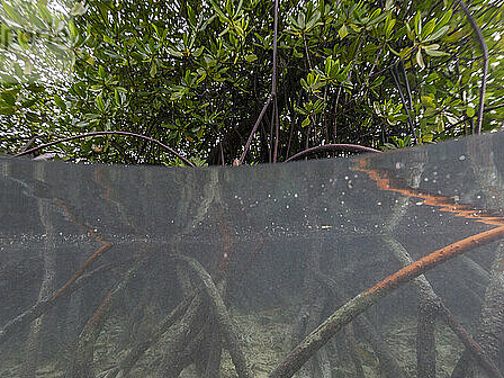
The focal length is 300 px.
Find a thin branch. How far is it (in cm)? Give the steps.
Pixel: (100, 134)
Edges: (15, 154), (192, 163)
Size in pixels = √((192 − 15)² + (163 − 154)²) = 177 px
Real size ≈ 100.0 cm
Distance = focal length × real size / size in pixels = 300 × 100.0 / 177 = 169.5 cm
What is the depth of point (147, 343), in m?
1.705
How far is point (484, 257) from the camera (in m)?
1.289
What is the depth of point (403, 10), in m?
1.687
